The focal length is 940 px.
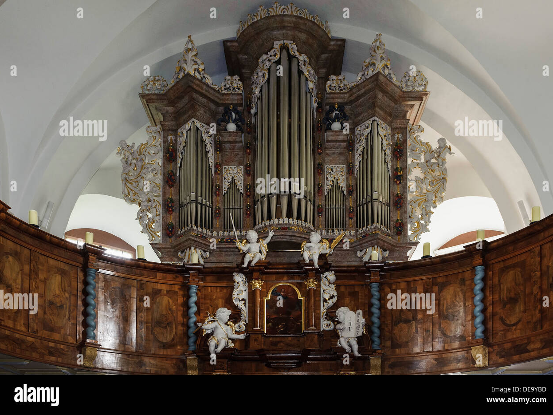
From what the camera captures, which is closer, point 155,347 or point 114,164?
point 155,347

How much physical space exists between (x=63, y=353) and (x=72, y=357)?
246 mm

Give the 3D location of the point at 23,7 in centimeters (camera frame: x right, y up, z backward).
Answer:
(-462, 364, -1716)

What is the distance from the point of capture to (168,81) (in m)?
20.9

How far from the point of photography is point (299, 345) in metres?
16.5

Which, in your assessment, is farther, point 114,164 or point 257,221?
point 114,164

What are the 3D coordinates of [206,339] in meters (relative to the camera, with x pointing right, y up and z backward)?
(-1.24, -2.34, -16.72)

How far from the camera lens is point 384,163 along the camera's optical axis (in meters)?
18.8

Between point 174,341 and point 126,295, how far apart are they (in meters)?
1.20

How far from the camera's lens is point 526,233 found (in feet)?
47.9

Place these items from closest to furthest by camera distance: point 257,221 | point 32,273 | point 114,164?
point 32,273 < point 257,221 < point 114,164

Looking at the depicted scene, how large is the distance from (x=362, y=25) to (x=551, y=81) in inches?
176

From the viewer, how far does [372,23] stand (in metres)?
20.1

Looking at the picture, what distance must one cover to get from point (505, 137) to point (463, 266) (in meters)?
4.43

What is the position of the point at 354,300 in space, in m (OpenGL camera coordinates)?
(1.43, -1.69, -17.15)

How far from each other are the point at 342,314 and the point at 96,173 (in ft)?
33.1

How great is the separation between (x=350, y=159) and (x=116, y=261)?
17.8 ft

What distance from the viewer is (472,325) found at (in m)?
15.7

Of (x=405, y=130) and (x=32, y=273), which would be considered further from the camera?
(x=405, y=130)

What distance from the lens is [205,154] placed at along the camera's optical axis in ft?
63.0

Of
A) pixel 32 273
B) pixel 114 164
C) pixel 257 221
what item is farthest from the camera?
pixel 114 164

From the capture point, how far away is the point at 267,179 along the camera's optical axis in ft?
60.3

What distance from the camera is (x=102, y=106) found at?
20406mm
